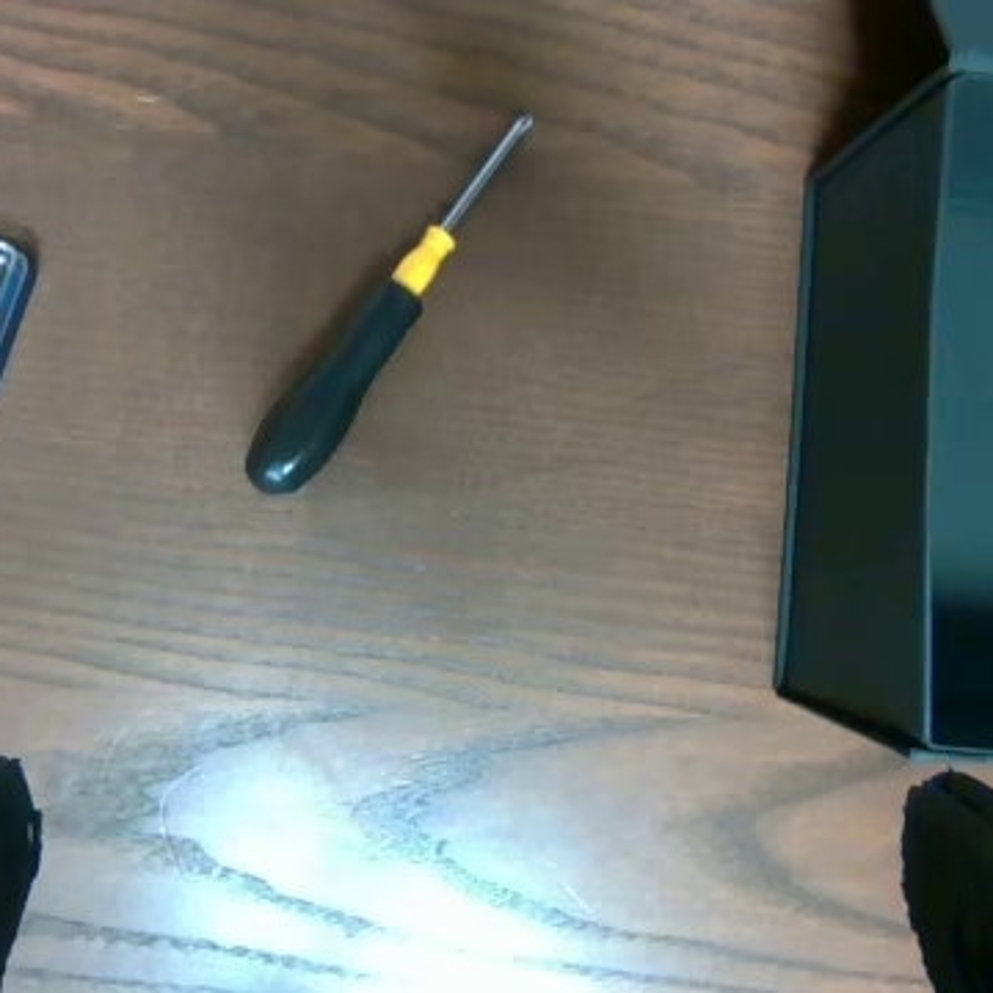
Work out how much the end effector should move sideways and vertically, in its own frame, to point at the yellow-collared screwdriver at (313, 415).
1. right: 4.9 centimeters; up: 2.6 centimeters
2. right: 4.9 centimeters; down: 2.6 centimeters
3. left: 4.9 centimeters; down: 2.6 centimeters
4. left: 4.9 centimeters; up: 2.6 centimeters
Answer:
3. left: 4.9 centimeters; down: 2.6 centimeters
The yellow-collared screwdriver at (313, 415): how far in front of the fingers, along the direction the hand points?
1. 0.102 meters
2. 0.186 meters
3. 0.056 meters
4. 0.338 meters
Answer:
2. 0.186 meters
